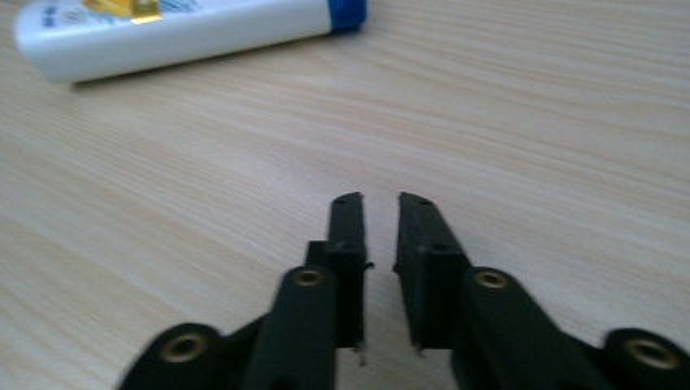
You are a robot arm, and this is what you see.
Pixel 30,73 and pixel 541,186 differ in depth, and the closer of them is pixel 541,186.
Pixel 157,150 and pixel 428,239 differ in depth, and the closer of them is pixel 428,239.
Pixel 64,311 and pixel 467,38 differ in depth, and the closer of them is pixel 64,311.
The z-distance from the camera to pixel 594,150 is 14.3 cm.
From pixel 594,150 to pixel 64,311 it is 21.4 cm.
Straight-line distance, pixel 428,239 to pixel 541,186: 8.5 cm.
